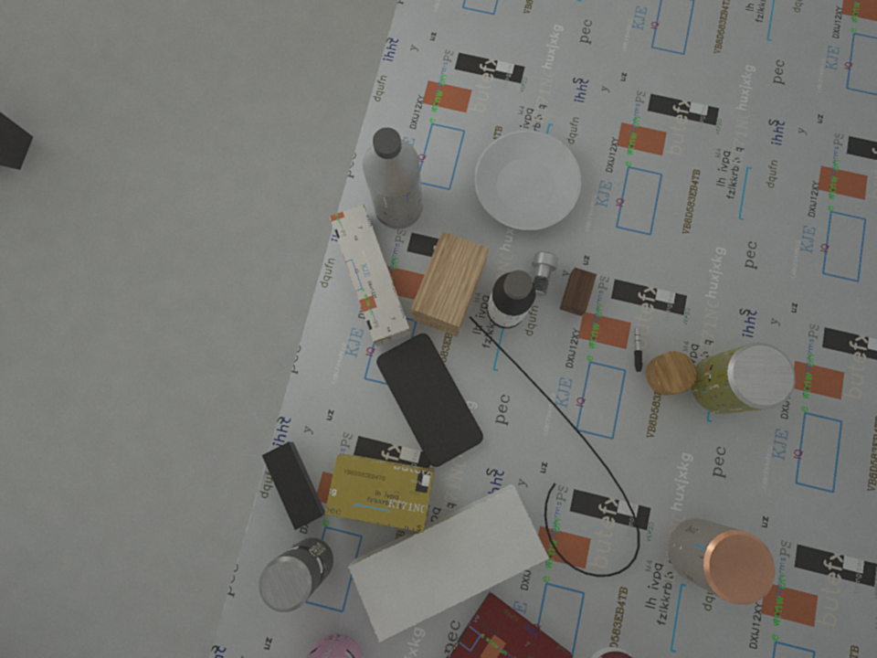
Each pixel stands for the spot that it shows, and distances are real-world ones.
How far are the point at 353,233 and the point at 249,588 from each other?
450mm

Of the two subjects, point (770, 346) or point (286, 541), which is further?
point (286, 541)

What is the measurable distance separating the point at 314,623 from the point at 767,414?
0.613 metres

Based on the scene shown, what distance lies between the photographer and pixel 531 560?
2.279ft

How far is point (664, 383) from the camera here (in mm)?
743

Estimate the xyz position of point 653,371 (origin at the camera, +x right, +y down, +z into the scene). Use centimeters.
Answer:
(26.4, 5.2, 74.8)

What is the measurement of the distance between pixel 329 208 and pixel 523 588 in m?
1.219

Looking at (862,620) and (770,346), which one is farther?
(862,620)

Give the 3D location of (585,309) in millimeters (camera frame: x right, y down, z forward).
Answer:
(184, -25, 766)

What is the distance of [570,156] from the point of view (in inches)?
31.88

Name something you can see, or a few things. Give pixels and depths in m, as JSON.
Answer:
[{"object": "box", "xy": [447, 562], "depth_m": 0.695}]

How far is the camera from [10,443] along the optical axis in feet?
5.153

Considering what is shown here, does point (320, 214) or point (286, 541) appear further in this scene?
point (320, 214)

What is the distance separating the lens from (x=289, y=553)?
0.632 metres

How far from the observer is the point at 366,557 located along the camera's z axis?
27.43 inches

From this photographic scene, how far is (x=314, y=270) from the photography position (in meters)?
1.654

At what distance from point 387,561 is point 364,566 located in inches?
1.04

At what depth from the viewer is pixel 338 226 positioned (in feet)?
2.544
